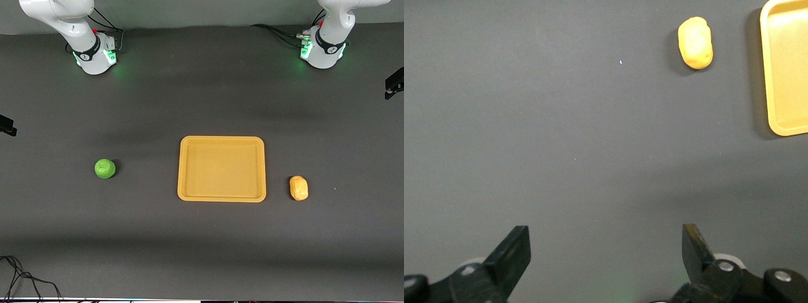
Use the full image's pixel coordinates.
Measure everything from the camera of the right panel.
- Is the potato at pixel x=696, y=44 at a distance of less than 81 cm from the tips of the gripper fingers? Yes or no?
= yes
